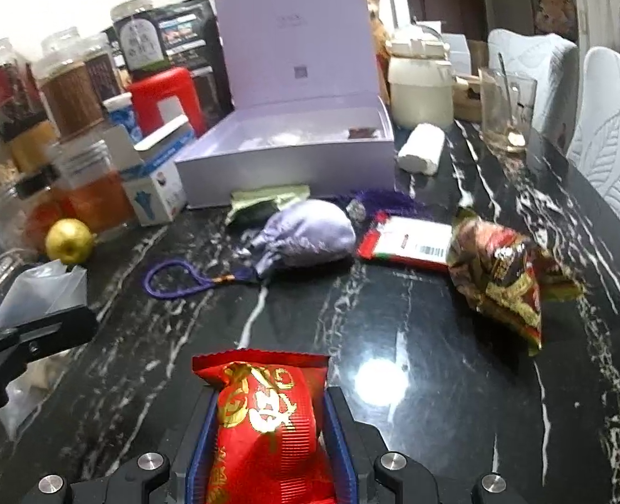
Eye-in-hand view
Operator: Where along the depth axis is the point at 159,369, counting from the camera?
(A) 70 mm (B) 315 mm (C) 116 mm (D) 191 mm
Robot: D
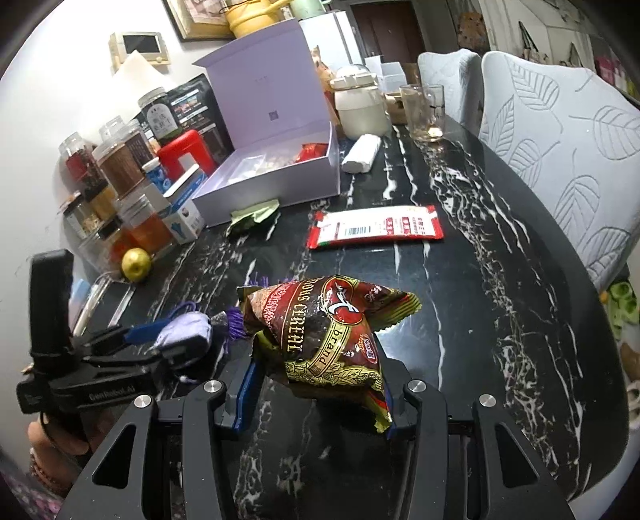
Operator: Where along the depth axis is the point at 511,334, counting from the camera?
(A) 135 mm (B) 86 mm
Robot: A
